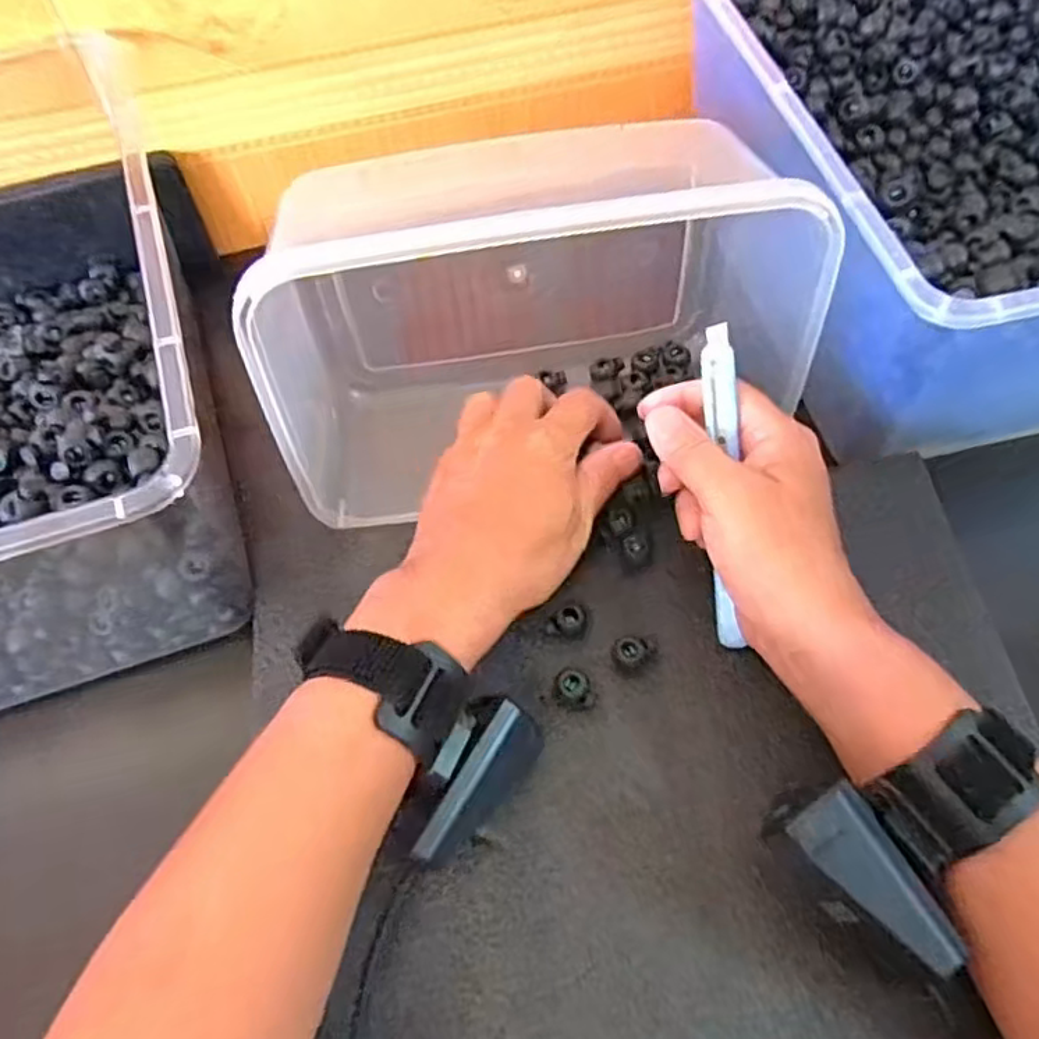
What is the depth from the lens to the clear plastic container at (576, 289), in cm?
38.8
